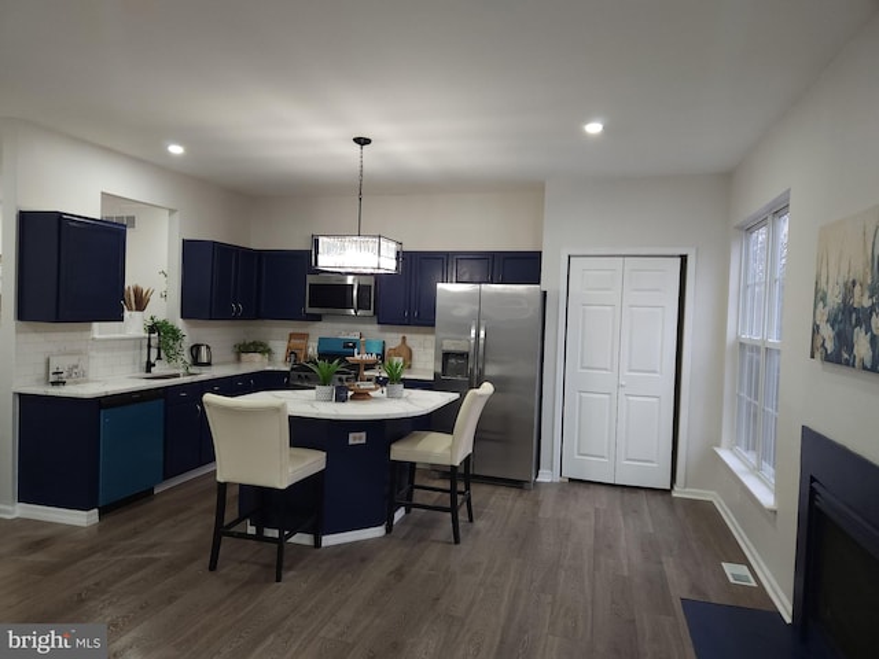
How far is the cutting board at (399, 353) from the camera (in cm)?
601.6
